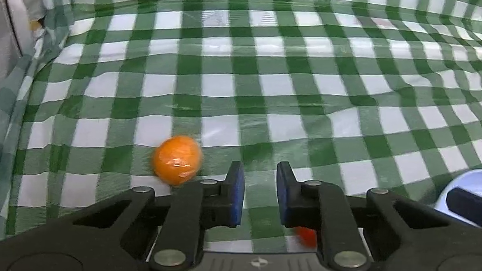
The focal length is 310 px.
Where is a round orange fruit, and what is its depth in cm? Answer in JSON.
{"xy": [177, 158], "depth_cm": 21.5}
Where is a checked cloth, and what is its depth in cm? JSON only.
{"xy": [364, 2], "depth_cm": 42.6}
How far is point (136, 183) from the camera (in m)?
0.22
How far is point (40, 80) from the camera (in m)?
0.27
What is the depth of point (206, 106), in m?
0.28
